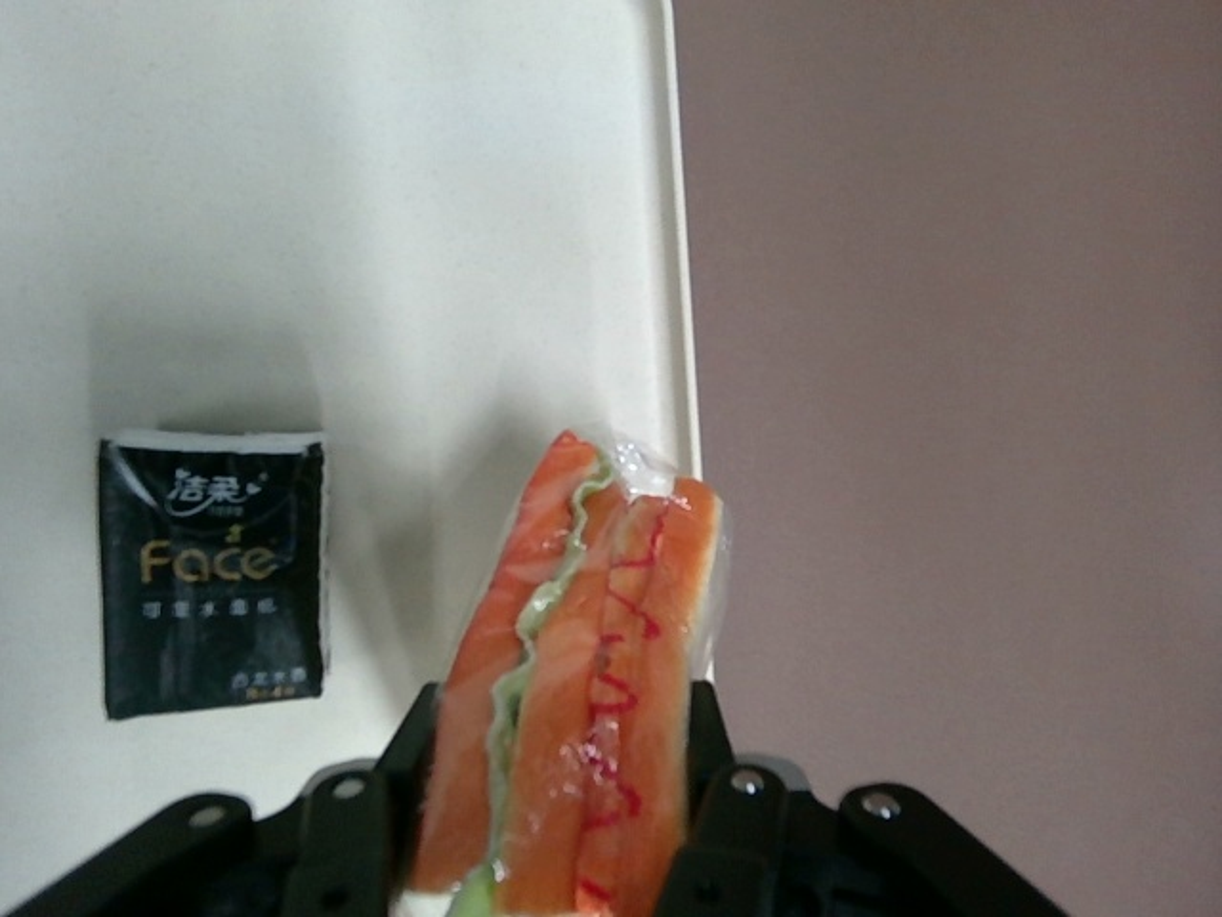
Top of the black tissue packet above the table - 0.028 meters
